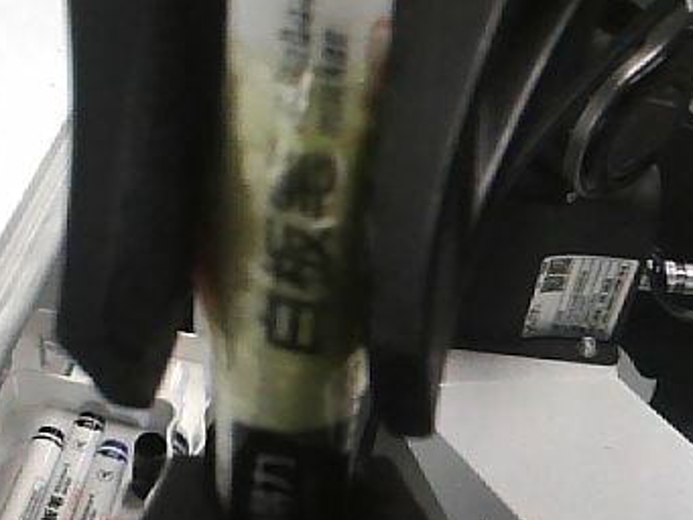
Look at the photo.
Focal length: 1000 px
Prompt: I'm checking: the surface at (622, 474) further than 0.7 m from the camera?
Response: No.

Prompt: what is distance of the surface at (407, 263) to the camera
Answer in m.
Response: 0.087 m, roughly.

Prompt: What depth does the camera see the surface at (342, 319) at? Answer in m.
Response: Close to 0.095 m.

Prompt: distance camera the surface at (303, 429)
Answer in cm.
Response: 9.9 cm.

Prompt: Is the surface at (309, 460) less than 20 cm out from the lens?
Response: Yes.

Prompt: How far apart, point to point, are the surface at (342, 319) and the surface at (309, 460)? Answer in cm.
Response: The distance is about 1.6 cm.

